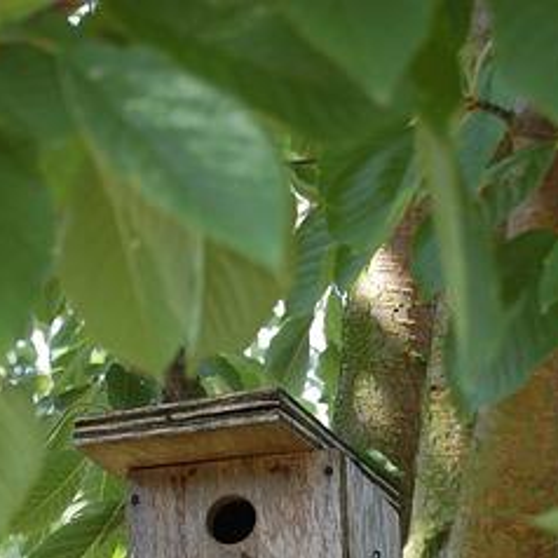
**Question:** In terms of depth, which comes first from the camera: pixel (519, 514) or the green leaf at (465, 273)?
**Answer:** green leaf at (465, 273)

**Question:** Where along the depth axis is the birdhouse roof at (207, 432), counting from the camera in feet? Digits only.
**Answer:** 7.4

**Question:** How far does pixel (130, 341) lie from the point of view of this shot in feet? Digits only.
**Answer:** 4.6

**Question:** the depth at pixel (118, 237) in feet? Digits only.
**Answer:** 4.5

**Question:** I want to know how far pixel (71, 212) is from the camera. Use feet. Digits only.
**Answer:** 4.5

